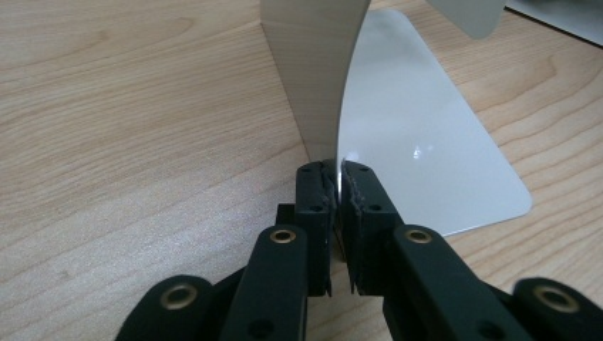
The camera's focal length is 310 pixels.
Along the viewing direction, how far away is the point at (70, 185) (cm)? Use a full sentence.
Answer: The point at (70, 185) is at a depth of 10.8 cm.
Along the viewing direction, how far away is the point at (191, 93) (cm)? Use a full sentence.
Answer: The point at (191, 93) is at a depth of 13.7 cm.
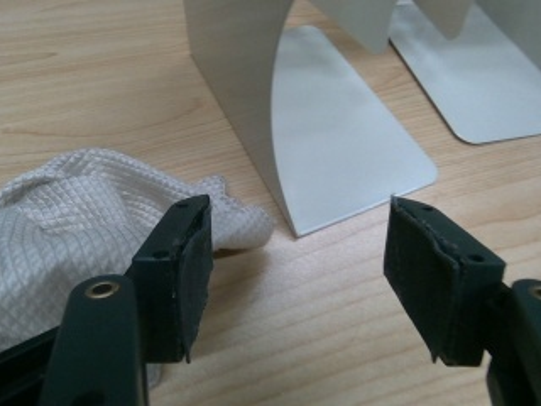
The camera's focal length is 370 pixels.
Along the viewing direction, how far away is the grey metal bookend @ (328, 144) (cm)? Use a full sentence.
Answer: The grey metal bookend @ (328, 144) is at a depth of 19.0 cm.
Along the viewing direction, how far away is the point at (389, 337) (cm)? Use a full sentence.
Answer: The point at (389, 337) is at a depth of 14.1 cm.
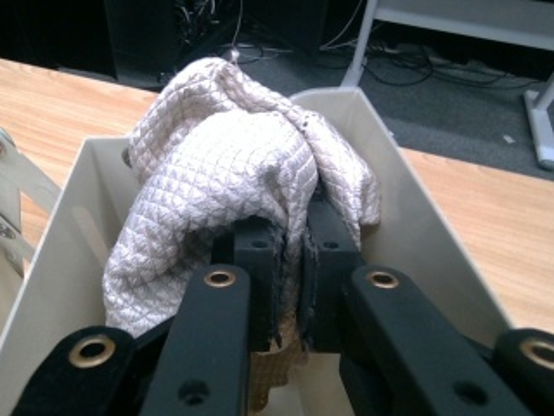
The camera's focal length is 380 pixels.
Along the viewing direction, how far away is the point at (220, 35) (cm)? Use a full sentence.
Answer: The point at (220, 35) is at a depth of 168.4 cm.
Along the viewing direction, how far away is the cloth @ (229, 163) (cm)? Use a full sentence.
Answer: The cloth @ (229, 163) is at a depth of 8.4 cm.
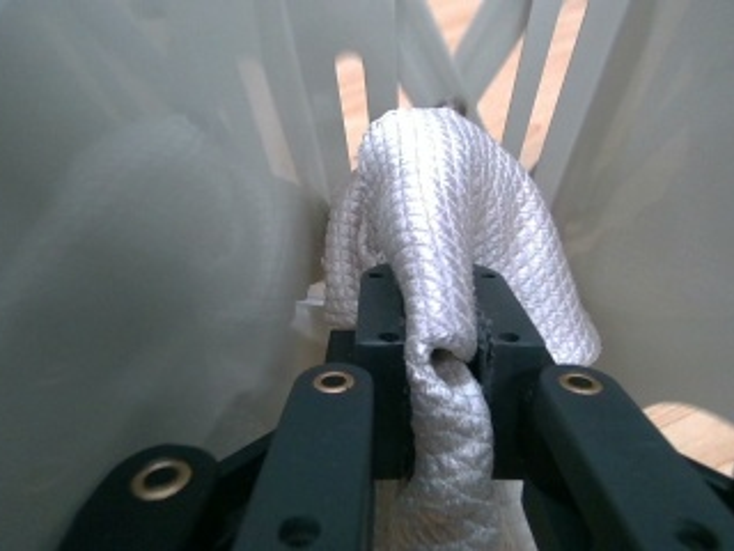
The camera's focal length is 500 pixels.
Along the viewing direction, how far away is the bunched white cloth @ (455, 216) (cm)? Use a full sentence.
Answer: The bunched white cloth @ (455, 216) is at a depth of 9.5 cm.
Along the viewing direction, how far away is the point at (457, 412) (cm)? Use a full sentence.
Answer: The point at (457, 412) is at a depth of 7.6 cm.
